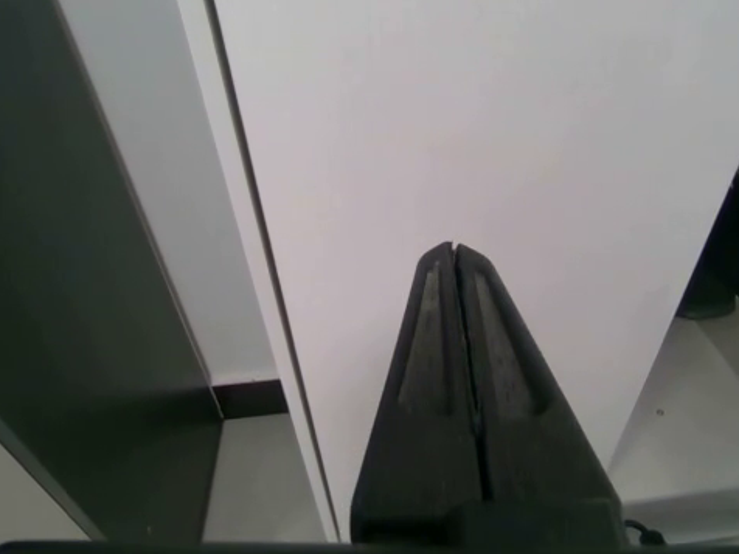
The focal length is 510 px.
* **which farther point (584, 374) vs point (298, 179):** point (584, 374)
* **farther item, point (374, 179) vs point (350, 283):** point (350, 283)
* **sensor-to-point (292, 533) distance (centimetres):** 63.4
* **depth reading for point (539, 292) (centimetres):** 30.0
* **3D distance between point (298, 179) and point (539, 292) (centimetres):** 15.6
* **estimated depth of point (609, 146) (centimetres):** 24.2
